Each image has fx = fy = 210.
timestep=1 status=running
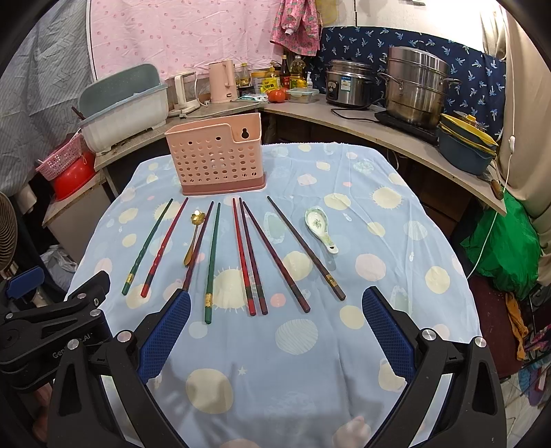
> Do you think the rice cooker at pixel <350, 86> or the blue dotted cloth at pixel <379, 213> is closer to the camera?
Going with the blue dotted cloth.
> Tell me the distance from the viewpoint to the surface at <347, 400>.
159 mm.
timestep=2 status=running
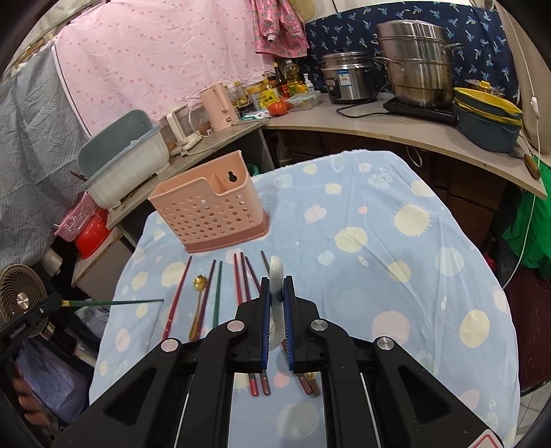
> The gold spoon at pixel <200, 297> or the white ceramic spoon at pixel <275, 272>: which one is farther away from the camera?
The gold spoon lies farther out.
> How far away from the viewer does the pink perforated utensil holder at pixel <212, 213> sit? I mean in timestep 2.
352 mm or so.
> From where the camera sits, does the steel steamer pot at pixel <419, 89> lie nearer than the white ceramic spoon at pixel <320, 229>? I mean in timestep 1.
no
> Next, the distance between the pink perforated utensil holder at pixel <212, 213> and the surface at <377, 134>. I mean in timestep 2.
~502 mm
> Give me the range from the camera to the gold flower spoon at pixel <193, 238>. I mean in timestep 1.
343 mm.
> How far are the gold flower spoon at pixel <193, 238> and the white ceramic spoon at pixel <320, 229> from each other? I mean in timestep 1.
Roughly 212 mm.
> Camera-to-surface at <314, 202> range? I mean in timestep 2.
The surface at <314, 202> sits about 411 mm away.
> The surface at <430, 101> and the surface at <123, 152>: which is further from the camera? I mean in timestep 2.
I think the surface at <123, 152>.
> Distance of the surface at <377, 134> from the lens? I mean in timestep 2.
Estimated at 527 mm.
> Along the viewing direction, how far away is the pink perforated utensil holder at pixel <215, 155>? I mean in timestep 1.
Somewhere near 375 mm.
